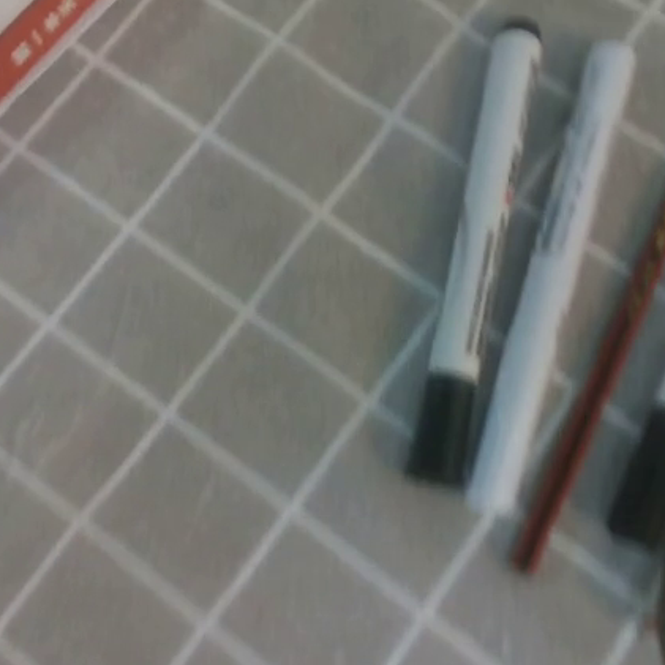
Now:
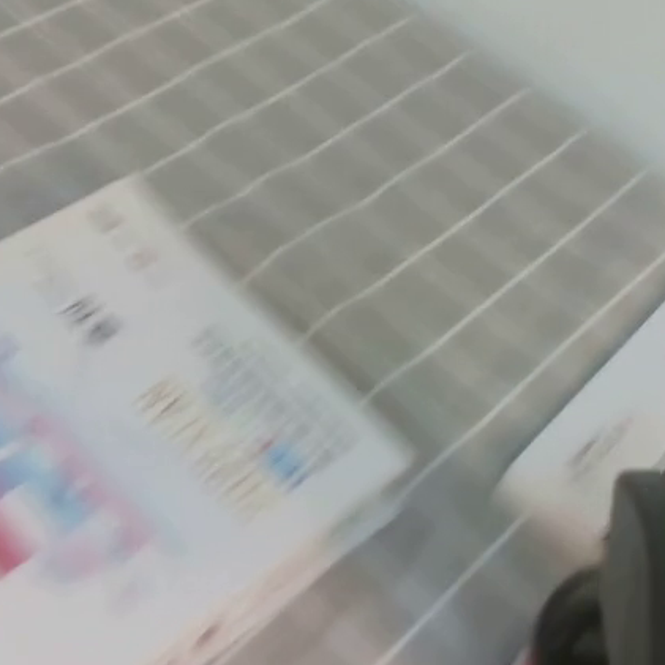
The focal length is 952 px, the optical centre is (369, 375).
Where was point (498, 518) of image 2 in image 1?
out of view
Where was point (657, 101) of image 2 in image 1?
out of view
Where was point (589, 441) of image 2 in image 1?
out of view
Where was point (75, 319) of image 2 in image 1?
out of view
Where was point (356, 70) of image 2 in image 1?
out of view
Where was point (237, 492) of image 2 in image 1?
out of view
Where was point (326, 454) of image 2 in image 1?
out of view
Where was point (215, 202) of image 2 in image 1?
out of view
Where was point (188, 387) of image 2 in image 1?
out of view
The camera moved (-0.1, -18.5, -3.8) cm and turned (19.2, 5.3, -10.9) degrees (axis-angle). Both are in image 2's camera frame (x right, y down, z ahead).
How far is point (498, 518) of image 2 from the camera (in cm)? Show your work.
Match in image 1: out of view, so can't triangulate
Estimated depth ≈ 44.4 cm
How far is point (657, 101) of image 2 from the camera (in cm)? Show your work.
Match in image 1: out of view, so can't triangulate
Estimated depth ≈ 57.1 cm
